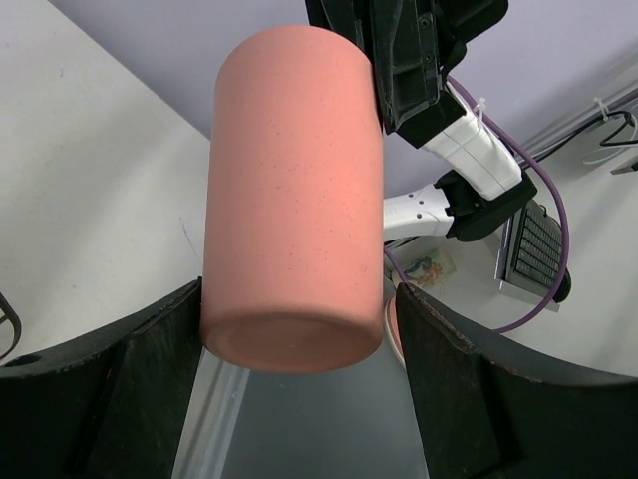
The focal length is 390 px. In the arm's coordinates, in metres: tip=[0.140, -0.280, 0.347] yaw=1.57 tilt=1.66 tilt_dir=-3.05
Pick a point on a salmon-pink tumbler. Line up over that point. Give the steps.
Salmon-pink tumbler: pixel (293, 296)
Going straight down, the gripper lands at: (26, 477)
Offset right in the picture ≈ -0.020 m, ignoring height (the point only appears right of the landing spot because of the viewpoint)
Offset up in the picture ≈ -0.026 m, ignoring height (the point only appears above the landing spot because of the viewpoint)
Picture right, in the arm's axes = (cos(yaw), sin(yaw)) = (cos(1.57), sin(1.57)) = (0.001, 1.000)
Picture up, in the arm's axes = (-sin(yaw), cos(yaw)) = (-1.000, 0.001)
Move = offset right * picture right + offset up * picture up = -0.020 * (0.001, 1.000) + (-0.026) * (-1.000, 0.001) = (0.026, -0.020) m
Goal = tip + move = (0.140, -0.280) + (0.026, -0.020) = (0.166, -0.300) m
Length of the move = sqrt(0.026^2 + (-0.020)^2) = 0.033 m
Already lined up (within 0.02 m)? 0.033 >= 0.02, so no
